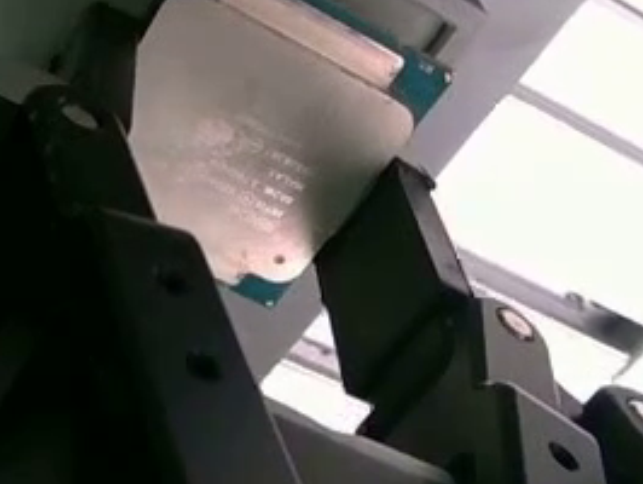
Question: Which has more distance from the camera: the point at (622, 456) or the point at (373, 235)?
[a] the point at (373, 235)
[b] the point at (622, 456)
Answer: a

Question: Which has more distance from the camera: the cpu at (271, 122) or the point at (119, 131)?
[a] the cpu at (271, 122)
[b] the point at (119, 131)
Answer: a

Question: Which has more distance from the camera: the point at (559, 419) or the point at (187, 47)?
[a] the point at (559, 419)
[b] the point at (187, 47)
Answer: b

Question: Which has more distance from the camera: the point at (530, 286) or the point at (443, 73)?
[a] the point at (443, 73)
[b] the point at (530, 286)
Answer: b

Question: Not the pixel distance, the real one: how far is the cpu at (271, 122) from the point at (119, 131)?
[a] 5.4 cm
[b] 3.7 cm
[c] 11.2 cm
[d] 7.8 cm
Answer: b

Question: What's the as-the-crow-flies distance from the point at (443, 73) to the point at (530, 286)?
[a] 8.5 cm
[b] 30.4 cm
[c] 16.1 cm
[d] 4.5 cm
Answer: a

